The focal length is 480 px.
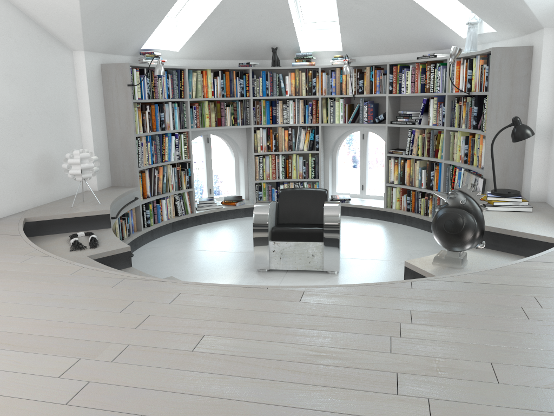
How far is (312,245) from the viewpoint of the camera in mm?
4508

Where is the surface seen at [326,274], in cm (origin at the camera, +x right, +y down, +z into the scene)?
(47, 77, 455)

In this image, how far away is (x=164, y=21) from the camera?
231 inches

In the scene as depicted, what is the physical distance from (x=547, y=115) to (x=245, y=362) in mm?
3607

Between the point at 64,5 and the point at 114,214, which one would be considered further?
the point at 114,214

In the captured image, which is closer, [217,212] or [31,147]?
[31,147]

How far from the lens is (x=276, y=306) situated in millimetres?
2264

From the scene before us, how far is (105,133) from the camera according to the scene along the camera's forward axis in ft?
17.7

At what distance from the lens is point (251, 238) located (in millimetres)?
5752

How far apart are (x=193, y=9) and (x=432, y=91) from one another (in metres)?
3.02

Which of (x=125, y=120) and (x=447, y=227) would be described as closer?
(x=447, y=227)

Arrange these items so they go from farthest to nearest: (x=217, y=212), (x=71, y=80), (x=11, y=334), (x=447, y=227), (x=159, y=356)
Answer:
(x=217, y=212), (x=71, y=80), (x=447, y=227), (x=11, y=334), (x=159, y=356)

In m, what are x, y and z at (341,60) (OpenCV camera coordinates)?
(0.85, -1.76, 6.36)

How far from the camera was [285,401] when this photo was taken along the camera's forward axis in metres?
1.56

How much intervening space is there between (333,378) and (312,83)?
5.38 metres

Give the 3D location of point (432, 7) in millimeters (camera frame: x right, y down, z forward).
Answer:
(1685, -2015, 5194)

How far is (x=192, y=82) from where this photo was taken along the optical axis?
611 cm

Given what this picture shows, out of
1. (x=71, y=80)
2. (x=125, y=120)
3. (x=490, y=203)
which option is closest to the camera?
(x=490, y=203)

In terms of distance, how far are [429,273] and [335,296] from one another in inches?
40.3

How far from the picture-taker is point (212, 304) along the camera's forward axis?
2304 millimetres

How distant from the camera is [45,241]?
399 centimetres

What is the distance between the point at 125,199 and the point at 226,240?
4.16ft

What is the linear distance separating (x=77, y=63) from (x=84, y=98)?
1.17 ft
